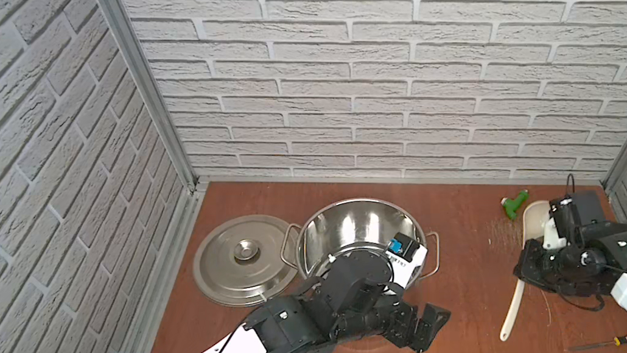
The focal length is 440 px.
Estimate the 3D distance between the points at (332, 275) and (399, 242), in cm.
12.6
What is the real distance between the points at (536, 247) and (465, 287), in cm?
31.9
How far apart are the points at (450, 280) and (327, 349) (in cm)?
57.3
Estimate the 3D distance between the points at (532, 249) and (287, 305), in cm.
41.6
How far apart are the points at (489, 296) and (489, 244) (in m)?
0.154
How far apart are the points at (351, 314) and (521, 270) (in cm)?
32.2
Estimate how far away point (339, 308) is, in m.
0.503
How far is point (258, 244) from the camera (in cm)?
106.9
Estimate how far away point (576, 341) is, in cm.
93.1
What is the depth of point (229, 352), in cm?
46.8
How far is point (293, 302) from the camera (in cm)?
53.3
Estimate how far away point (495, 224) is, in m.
1.139
